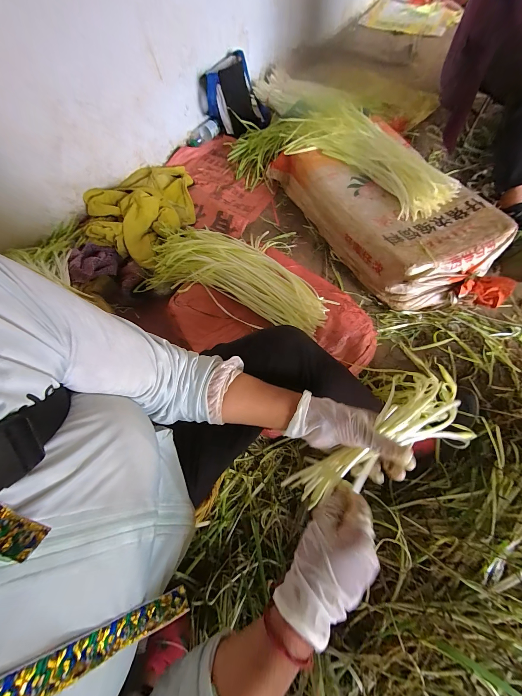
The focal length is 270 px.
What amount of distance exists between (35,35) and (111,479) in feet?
3.811

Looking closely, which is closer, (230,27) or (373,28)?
(230,27)

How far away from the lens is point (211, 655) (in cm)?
25.3

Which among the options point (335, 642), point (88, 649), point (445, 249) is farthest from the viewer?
point (445, 249)

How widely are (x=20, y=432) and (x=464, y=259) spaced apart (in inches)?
32.60

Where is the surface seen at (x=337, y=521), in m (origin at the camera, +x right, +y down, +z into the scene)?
(0.080, 0.182, 0.282)

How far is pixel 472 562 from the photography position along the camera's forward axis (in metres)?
0.400

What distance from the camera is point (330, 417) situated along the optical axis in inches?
13.05

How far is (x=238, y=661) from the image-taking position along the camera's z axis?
23.9 cm

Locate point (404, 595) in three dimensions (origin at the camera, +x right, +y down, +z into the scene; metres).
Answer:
(0.222, 0.382, 0.415)

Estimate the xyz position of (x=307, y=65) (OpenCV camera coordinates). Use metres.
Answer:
(0.226, -1.377, 1.311)

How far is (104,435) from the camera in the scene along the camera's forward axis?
0.230 metres

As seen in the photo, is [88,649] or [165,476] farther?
[165,476]

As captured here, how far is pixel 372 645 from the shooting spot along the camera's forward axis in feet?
1.357

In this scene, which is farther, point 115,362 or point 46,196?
point 46,196

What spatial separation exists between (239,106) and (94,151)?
728 mm

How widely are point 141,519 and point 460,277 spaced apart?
2.667 ft

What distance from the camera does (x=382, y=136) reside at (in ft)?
2.589

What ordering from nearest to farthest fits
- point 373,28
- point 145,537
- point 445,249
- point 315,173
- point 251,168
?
point 145,537
point 445,249
point 315,173
point 251,168
point 373,28

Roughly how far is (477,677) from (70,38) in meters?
1.603

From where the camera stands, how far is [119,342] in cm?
26.8

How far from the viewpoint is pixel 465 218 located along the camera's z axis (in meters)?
0.690

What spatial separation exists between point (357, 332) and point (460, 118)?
0.961 metres
